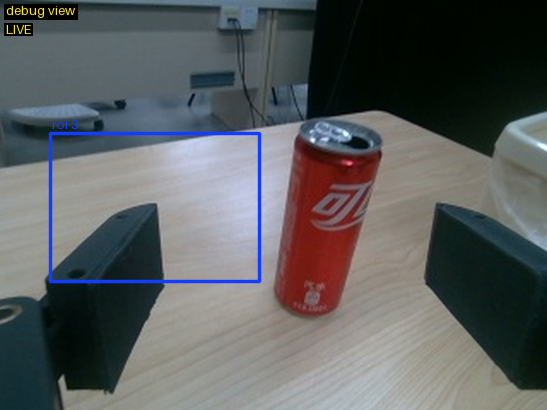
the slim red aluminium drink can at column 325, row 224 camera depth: 0.242 metres
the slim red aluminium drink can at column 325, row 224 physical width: 0.052 metres
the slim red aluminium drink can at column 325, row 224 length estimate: 0.148 metres
